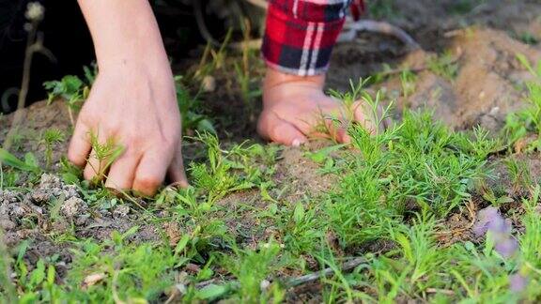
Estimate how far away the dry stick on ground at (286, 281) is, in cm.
94.2
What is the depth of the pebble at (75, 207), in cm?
102.4
